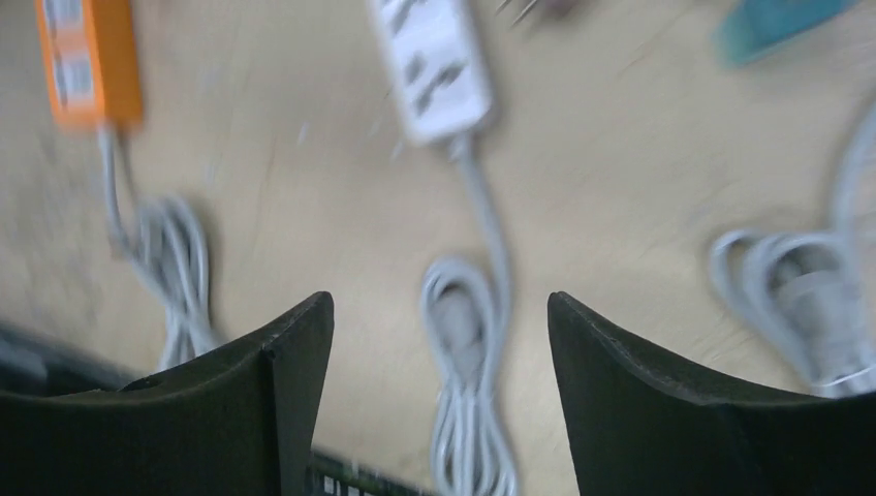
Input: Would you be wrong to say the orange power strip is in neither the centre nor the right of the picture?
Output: No.
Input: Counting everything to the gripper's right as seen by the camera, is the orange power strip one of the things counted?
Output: No.
